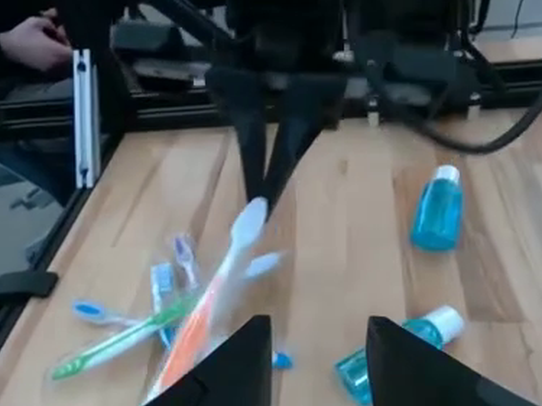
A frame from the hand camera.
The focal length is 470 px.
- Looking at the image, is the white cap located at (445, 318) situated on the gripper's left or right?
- Right.
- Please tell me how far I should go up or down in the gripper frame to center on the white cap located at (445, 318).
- 9.7 cm down.
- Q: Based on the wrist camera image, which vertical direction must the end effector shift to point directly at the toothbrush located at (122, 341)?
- Down.
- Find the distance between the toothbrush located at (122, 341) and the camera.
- Approximately 34.1 cm.
